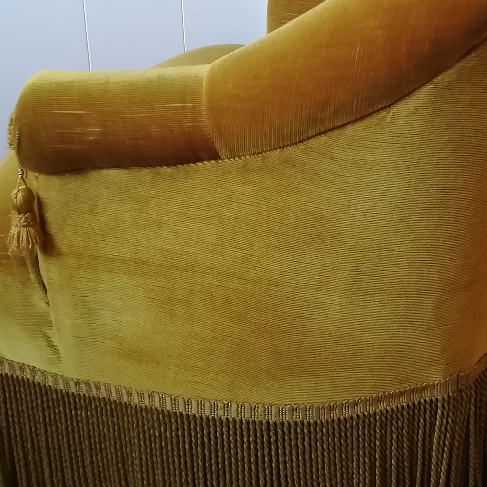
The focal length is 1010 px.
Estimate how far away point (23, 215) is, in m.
0.852
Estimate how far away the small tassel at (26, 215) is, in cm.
86.7
